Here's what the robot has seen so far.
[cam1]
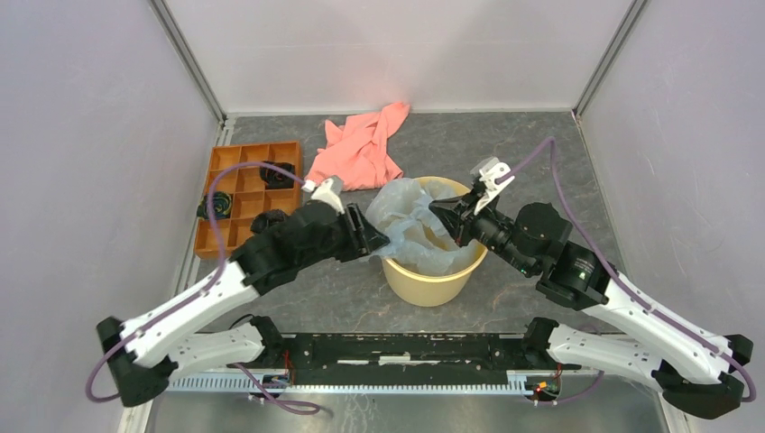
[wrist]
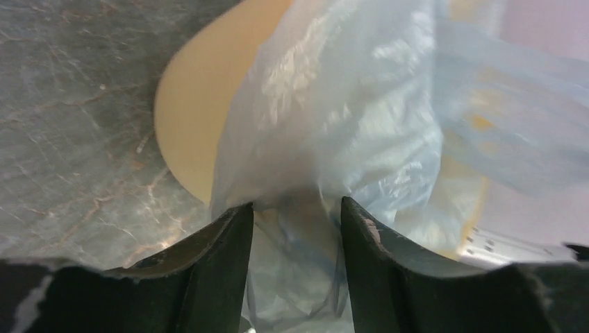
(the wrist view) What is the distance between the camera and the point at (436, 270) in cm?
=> approximately 6.3 cm
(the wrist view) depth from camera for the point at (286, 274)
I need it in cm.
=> approximately 15.5 cm
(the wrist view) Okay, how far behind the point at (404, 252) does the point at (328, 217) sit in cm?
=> approximately 6.7 cm
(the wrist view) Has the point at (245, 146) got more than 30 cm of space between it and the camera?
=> nope
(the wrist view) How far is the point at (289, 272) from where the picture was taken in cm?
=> approximately 15.5 cm
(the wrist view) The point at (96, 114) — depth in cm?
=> approximately 27.0 cm
